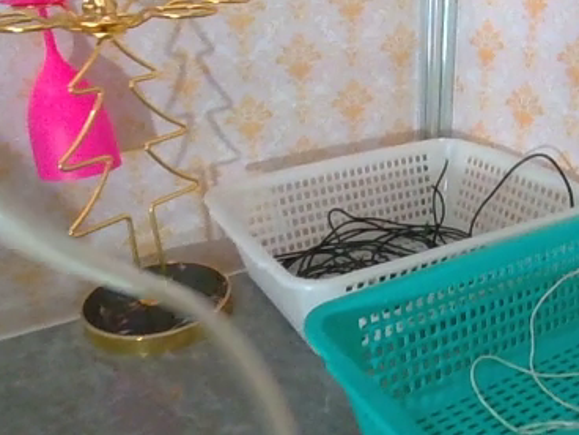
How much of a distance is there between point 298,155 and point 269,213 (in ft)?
0.397

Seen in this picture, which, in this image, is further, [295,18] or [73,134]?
[295,18]

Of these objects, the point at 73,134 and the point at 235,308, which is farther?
the point at 235,308

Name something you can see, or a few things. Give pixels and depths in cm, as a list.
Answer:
- teal basket (449, 341): 49.3 cm

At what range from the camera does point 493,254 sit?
50.0cm

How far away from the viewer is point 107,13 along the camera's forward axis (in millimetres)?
538

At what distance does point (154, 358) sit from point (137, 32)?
0.342 meters

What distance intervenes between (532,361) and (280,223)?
32.2 cm

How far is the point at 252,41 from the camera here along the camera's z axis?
28.60 inches

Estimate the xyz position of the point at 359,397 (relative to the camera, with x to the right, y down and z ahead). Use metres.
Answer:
(0.041, 0.106, 0.354)

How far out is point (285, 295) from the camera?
1.739 feet

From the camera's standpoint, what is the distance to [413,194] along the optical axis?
0.779 m

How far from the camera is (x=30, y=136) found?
619 mm

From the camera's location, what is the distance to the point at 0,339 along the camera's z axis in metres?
0.635

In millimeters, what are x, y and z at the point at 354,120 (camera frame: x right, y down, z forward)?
(86, -126, 814)

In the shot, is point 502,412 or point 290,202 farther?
point 290,202

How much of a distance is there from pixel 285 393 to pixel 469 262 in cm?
18.9

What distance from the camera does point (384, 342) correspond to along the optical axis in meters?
0.464
